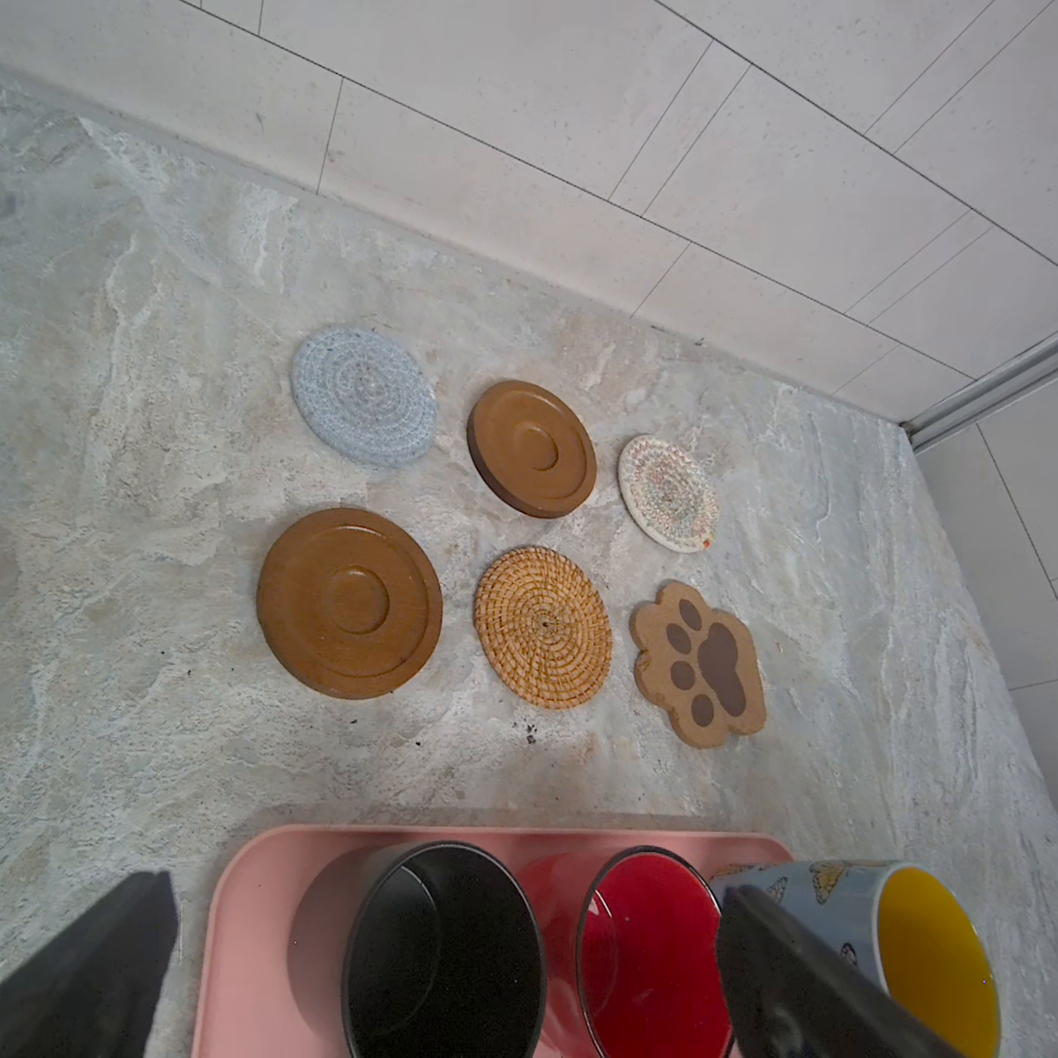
The whitish woven coaster at <361, 387> measures 104 mm across.
For the paw coaster at <696, 666>, the width is 123 mm.
Relative to the camera, the whitish woven coaster at <361, 387> sits at a depth of 416 mm.
In camera coordinates, the paw coaster at <696, 666> has a depth of 448 mm.
